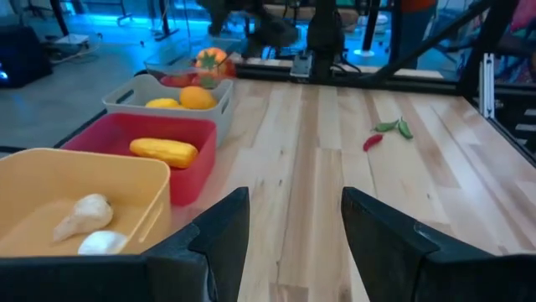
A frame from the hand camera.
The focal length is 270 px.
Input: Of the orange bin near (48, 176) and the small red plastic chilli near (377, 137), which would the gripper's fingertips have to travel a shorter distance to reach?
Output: The orange bin
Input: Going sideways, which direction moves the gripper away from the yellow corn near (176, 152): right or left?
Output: Right
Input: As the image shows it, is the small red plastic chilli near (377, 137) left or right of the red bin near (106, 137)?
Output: Right
